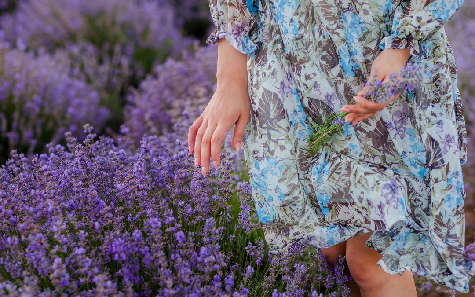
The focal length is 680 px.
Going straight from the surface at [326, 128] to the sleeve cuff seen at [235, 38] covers 231mm.
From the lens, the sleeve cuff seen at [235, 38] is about 1203mm away.
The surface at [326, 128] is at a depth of 1139mm.
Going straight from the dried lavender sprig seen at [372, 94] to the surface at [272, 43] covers 240mm.
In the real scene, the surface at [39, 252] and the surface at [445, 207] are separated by 627mm, point to point.
